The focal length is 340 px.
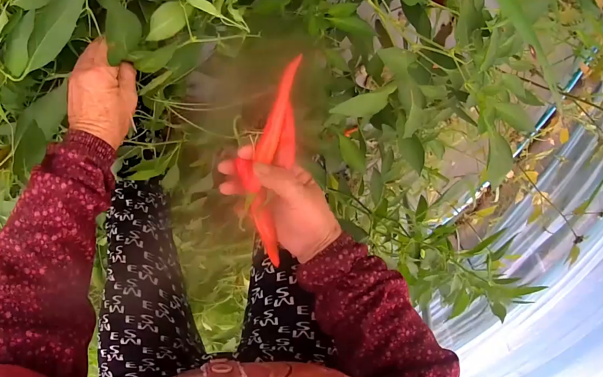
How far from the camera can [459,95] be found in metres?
0.39

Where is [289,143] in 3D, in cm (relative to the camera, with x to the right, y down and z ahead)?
(-1.2, -4.5, 33.4)

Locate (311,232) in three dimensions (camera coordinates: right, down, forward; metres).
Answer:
(0.011, 0.044, 0.337)

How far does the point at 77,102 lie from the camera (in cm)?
25.2

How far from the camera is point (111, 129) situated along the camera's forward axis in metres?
0.27

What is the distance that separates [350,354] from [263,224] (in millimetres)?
176

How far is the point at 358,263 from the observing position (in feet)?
1.12

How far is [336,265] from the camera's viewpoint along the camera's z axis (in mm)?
323

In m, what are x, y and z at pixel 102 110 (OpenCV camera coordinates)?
(-0.174, -0.071, 0.254)

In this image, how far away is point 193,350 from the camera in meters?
0.44

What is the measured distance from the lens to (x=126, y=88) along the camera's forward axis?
0.914 ft

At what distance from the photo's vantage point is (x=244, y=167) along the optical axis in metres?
0.34

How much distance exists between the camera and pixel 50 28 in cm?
18.3
